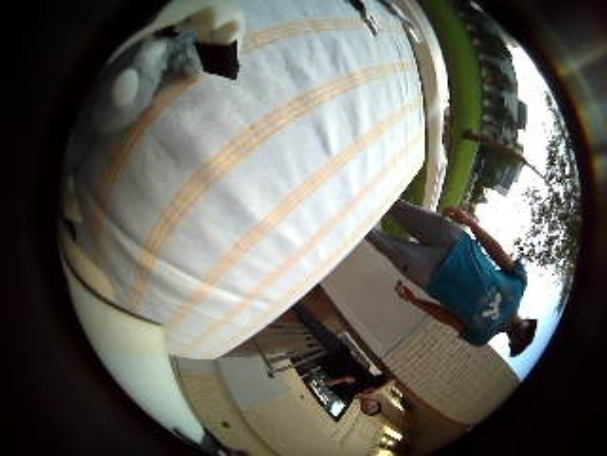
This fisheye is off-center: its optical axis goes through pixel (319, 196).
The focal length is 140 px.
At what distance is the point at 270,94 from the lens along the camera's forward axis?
77mm

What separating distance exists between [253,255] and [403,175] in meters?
0.266

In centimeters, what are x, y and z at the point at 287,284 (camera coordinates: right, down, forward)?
(-4.1, 10.4, 18.3)

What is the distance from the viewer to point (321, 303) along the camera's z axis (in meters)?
2.055

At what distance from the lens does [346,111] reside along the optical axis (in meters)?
0.115

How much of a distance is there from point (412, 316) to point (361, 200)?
1.474m

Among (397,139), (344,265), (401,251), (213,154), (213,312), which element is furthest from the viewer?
(344,265)

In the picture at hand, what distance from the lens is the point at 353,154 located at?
0.475ft

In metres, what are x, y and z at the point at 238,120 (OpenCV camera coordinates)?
(-0.051, -0.058, 0.075)

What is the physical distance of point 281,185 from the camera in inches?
4.56

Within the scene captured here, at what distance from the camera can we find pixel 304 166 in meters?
0.120

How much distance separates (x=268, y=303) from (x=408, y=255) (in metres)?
0.989

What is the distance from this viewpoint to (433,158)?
2.040 meters

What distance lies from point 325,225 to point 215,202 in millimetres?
119

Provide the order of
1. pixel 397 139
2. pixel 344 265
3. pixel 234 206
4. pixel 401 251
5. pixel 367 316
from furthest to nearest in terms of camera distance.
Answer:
pixel 344 265 > pixel 367 316 > pixel 401 251 > pixel 397 139 > pixel 234 206

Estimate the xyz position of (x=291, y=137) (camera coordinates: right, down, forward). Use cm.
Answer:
(-2.0, -5.5, 10.1)

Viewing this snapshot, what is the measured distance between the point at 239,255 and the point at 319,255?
10.7 cm

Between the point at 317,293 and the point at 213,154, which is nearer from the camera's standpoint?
the point at 213,154

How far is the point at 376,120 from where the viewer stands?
0.459 ft

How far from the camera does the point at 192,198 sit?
79mm

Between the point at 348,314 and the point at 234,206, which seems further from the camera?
the point at 348,314

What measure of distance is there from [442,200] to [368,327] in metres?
5.078
